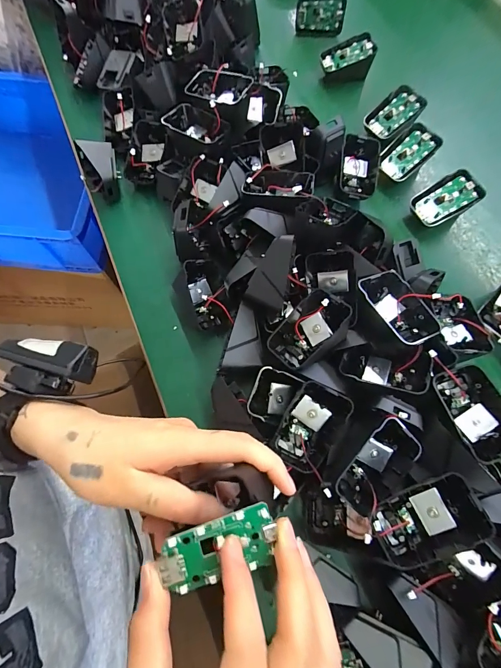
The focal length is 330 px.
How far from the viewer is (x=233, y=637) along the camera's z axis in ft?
0.496

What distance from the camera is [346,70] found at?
455 millimetres

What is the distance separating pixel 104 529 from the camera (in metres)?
0.336

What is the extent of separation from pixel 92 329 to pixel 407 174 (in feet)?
3.350

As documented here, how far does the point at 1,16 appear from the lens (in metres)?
0.748

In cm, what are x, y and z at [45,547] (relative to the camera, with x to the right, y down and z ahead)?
(-15.6, 16.2, 25.5)

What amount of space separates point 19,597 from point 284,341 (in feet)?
0.832

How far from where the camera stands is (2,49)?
2.637 ft

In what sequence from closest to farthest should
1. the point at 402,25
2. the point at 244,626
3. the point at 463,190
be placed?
the point at 244,626 < the point at 463,190 < the point at 402,25

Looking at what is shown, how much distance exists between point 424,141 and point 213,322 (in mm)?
331

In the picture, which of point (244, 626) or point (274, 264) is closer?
point (244, 626)

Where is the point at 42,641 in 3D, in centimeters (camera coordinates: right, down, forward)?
(-13.3, 19.6, 21.5)

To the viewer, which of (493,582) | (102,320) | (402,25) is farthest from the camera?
(102,320)

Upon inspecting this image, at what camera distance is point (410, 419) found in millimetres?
251

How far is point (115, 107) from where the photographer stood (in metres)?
0.404

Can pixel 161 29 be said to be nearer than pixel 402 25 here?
Yes

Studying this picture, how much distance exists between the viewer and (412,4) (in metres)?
0.653

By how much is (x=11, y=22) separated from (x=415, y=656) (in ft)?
4.204

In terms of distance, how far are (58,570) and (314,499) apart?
0.685 ft

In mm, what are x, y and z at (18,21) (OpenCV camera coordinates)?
(-553, -747, 792)

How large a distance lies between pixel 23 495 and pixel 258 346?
8.58 inches

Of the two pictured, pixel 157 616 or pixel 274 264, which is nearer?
pixel 157 616

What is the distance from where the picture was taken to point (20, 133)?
80.3cm
